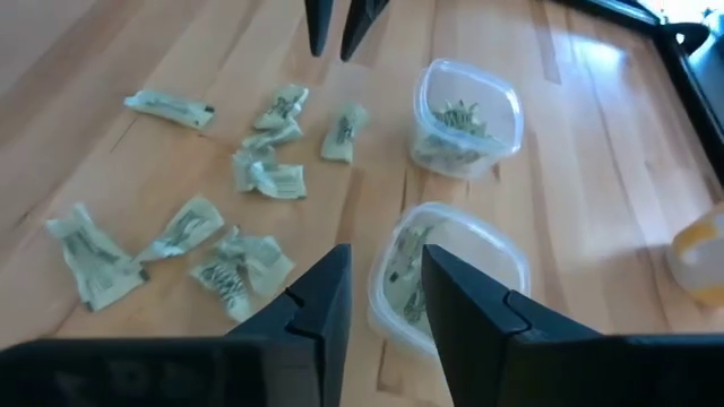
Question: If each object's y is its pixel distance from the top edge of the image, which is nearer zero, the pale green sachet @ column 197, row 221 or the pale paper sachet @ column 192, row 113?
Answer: the pale paper sachet

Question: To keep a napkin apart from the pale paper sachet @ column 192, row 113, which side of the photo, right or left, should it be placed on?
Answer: right

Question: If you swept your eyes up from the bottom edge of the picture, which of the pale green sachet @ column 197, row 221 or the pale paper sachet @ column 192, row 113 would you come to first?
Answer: the pale green sachet

